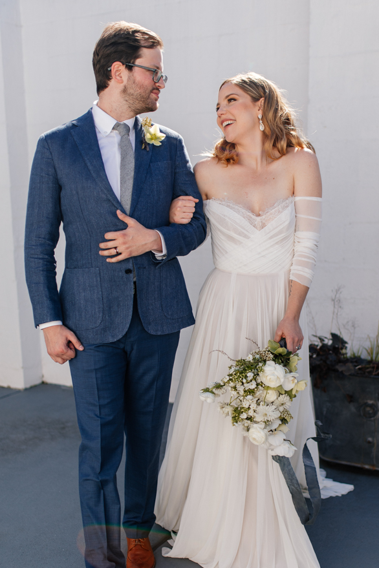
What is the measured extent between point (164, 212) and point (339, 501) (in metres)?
1.85

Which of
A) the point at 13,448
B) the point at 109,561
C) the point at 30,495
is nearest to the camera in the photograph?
the point at 109,561

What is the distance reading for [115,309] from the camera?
2.22 m

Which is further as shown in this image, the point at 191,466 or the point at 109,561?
the point at 191,466

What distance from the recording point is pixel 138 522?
2539mm

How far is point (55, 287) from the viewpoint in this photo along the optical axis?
2241 millimetres

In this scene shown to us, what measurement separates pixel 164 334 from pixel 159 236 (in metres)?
0.41

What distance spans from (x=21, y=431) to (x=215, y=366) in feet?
6.84

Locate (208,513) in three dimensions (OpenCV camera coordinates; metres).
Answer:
(0.08, 1.01, 2.53)

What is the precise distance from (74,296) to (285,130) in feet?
3.81

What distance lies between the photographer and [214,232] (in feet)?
8.59

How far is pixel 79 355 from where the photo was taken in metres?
2.25

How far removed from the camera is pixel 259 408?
217cm

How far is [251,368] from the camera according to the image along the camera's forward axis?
7.31ft

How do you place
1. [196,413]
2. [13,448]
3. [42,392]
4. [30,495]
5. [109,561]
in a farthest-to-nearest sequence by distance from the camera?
[42,392] → [13,448] → [30,495] → [196,413] → [109,561]

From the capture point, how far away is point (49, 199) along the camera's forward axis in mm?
2187

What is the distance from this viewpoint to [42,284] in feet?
7.20

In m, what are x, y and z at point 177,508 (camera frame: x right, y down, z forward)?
(-0.06, 1.08, 2.77)

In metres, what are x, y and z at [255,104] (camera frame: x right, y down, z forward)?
(0.28, -0.77, 2.51)

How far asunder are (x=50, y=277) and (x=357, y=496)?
6.78 ft

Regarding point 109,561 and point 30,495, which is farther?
point 30,495

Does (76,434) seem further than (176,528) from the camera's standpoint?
Yes

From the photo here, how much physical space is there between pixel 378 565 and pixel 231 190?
1766 millimetres
